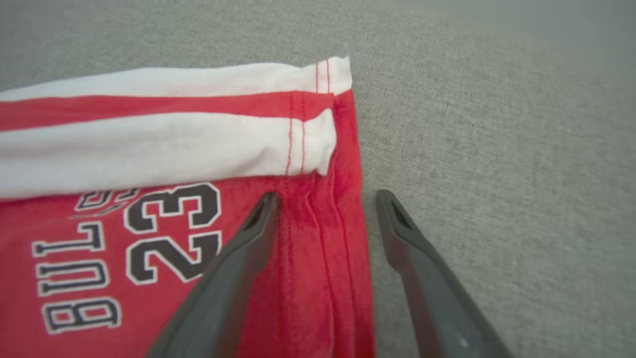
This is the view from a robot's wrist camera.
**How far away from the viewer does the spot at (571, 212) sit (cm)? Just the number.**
10.0

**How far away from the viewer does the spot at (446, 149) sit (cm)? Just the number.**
11.1

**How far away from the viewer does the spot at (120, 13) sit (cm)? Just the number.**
14.6

